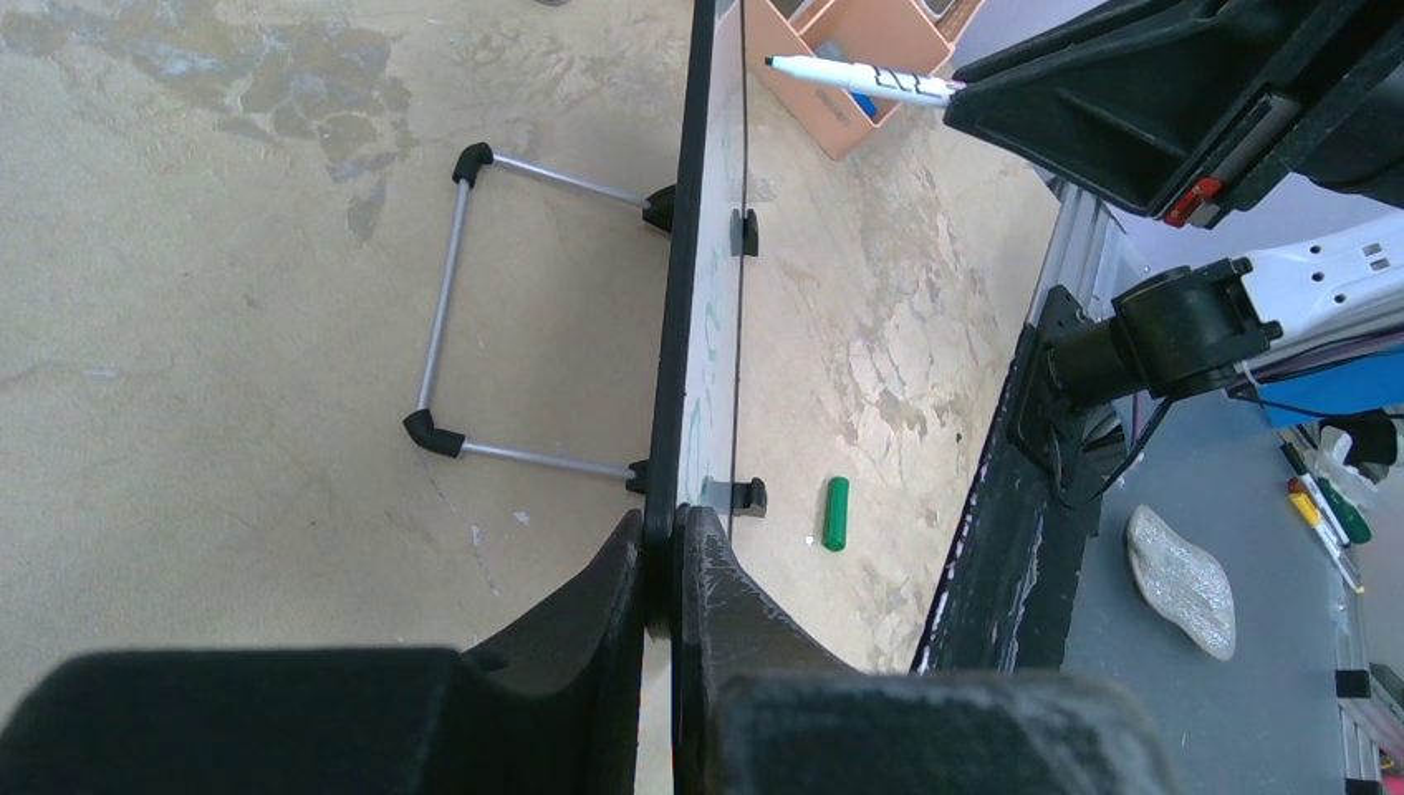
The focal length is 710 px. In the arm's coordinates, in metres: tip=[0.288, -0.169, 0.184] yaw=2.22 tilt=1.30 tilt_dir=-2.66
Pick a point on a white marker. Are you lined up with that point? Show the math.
White marker: at (904, 86)
Where the gripper would land if it went straight down: (466, 619)
Gap right in the picture ~ 0.087 m
Gap up in the picture ~ 0.173 m
Picture right, in the arm's axes = (cos(yaw), sin(yaw)) = (cos(2.22), sin(2.22)) = (-0.605, 0.797)
Picture up, in the arm's axes = (-sin(yaw), cos(yaw)) = (-0.797, -0.605)
Move = gap right * picture right + gap up * picture up = 0.087 * (-0.605, 0.797) + 0.173 * (-0.797, -0.605) = (-0.191, -0.035) m
Goal = tip + move = (0.288, -0.169) + (-0.191, -0.035) = (0.097, -0.204) m
Length of the move = sqrt((-0.191)**2 + (-0.035)**2) = 0.194 m
Lined up (within 0.02 m)? 0.194 >= 0.02, so no
